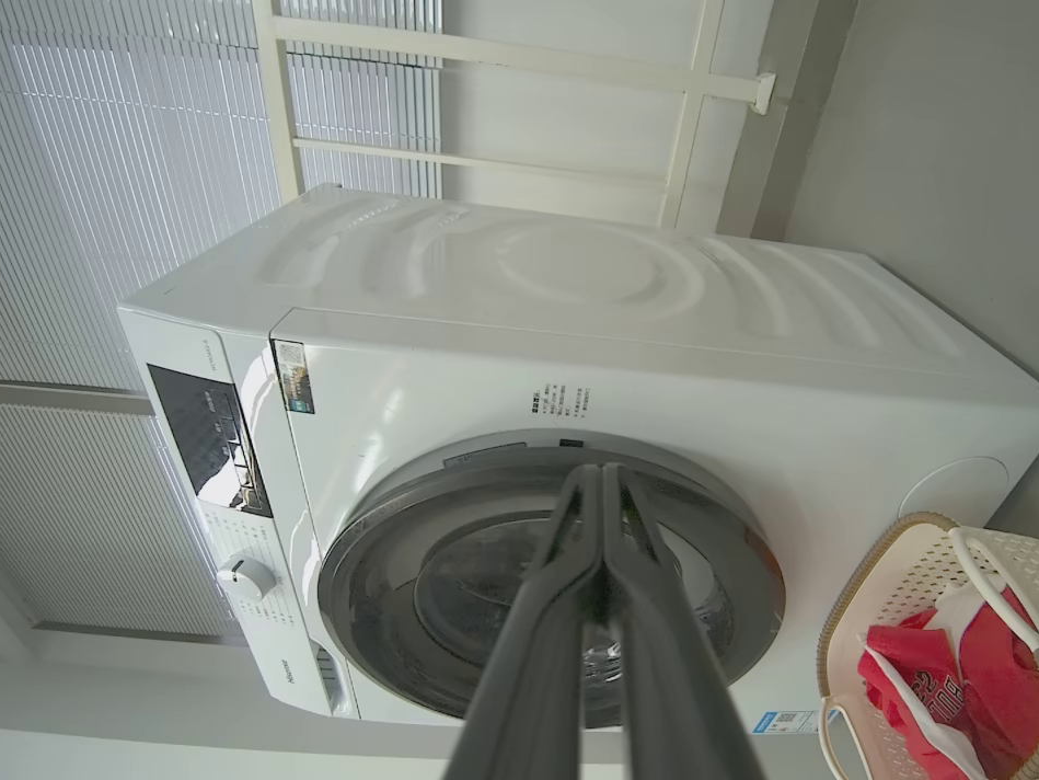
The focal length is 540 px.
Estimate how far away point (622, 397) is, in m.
0.452
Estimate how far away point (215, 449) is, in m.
0.489
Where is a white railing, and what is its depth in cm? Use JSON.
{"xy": [690, 80], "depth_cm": 112.6}
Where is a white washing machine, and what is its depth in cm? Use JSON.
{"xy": [407, 352], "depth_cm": 43.3}
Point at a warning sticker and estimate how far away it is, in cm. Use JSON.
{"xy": [291, 365], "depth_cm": 43.8}
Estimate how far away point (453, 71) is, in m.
1.193
